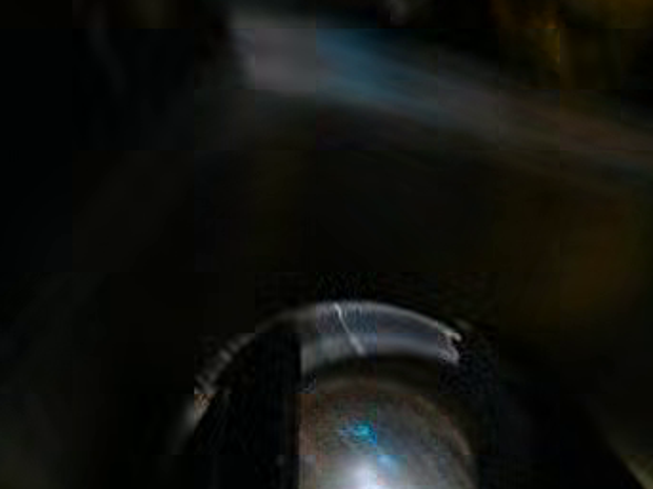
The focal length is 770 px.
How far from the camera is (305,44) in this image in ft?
1.11

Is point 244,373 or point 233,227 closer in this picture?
point 244,373

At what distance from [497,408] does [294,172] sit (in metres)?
0.25

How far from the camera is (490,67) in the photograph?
348 mm

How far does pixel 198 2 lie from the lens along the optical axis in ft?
1.08

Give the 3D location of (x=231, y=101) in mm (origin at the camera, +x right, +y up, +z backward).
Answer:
(-40, 61, -322)

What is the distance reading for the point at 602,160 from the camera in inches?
13.47

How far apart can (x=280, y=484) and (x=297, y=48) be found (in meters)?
0.28

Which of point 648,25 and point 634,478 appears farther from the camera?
point 648,25

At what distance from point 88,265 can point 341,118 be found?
133mm

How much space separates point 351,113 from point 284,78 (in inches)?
1.28

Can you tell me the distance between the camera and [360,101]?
0.34 metres

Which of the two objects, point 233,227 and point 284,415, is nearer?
point 284,415

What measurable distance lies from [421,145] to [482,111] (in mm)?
31

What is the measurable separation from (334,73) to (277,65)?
2.5cm

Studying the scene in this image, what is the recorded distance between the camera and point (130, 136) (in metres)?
0.28

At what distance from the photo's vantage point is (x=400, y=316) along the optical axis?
31.3 cm

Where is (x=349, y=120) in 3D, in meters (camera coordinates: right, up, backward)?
(0.009, 0.055, -0.338)

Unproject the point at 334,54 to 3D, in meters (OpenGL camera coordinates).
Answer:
(0.003, 0.085, -0.340)

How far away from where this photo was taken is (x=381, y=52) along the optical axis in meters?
0.34

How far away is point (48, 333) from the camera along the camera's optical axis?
23.6cm
